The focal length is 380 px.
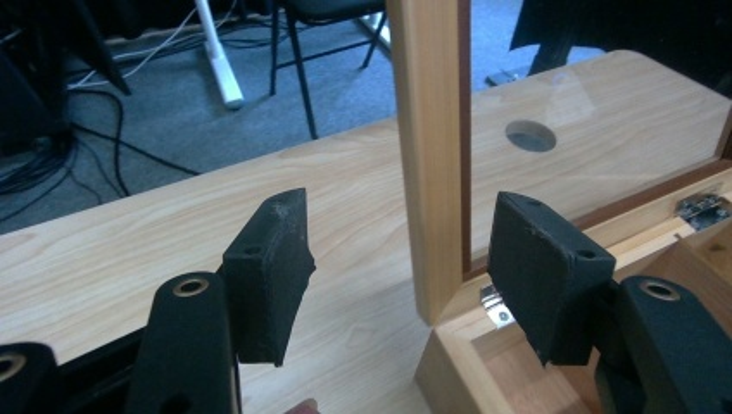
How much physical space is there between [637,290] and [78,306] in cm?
30.9

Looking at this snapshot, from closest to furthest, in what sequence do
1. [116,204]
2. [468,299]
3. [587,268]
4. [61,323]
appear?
1. [587,268]
2. [468,299]
3. [61,323]
4. [116,204]

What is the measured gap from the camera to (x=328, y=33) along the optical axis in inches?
68.26

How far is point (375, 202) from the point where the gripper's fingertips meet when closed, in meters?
0.200

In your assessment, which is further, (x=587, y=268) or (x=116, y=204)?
(x=116, y=204)

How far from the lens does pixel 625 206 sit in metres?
0.197

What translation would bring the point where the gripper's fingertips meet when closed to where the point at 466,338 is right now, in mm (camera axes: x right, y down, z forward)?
(35, 51, 53)

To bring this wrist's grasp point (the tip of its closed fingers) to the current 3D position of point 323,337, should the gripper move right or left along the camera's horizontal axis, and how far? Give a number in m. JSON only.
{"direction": "left", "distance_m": 0.037}

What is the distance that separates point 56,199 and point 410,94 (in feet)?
4.469

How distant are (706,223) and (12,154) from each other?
5.464 feet

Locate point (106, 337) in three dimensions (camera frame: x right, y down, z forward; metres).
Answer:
(-0.166, 0.083, 0.238)

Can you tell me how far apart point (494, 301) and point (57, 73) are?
5.804 ft

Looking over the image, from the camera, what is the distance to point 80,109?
1.382 m

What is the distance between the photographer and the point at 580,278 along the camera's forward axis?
2.84 inches

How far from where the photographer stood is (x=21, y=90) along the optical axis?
41.40 inches

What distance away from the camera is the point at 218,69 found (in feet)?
4.852

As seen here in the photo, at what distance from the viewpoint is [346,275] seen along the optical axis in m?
0.269

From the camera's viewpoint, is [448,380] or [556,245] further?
[448,380]

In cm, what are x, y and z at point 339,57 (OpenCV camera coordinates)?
(-11.6, -64.5, 161.1)

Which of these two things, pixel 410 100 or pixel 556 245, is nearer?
pixel 556 245

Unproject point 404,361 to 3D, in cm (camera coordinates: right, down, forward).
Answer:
(2.4, 9.5, 23.1)

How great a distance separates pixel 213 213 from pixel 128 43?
1.812 meters

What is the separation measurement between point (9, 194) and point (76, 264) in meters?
1.207

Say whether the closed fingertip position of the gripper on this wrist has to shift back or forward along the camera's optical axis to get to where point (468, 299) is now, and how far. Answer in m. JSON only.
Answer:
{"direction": "forward", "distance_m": 0.059}

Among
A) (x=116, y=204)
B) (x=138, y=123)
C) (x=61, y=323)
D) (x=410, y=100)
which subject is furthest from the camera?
(x=138, y=123)

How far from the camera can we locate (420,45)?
0.115 meters

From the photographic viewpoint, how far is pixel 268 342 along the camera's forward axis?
7.7 cm
